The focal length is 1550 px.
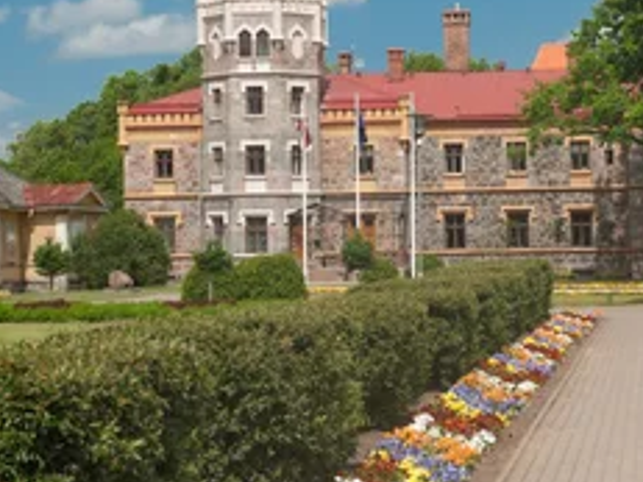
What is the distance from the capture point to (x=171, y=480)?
8.76 meters

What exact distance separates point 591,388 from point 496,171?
4728 centimetres

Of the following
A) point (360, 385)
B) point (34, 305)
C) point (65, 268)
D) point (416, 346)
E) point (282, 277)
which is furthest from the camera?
point (65, 268)

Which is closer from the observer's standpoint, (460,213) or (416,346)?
(416,346)

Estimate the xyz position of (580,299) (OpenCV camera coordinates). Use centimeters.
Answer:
(854, 192, 5117)

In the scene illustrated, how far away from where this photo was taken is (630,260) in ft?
223

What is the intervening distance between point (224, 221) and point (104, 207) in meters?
5.19

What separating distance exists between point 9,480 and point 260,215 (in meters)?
60.3

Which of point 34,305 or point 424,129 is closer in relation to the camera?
point 34,305

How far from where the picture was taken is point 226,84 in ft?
220

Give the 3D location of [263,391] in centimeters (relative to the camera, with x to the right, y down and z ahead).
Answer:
(-44, 114, 1184)

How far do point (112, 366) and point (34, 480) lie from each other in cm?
100

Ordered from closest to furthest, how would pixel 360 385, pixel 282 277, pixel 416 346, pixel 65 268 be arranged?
1. pixel 360 385
2. pixel 416 346
3. pixel 282 277
4. pixel 65 268

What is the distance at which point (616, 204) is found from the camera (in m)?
68.6

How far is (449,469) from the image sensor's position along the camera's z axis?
1372 centimetres

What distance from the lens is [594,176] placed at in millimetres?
68854

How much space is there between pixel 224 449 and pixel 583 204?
58814 millimetres

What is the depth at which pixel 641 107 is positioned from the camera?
172 ft

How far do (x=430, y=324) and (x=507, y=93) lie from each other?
52.0m

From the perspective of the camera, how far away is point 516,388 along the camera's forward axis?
69.1ft

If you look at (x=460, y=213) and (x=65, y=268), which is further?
(x=460, y=213)

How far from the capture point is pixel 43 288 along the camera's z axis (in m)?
60.5

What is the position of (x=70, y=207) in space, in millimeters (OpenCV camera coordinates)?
(-10152, -1365, 63323)
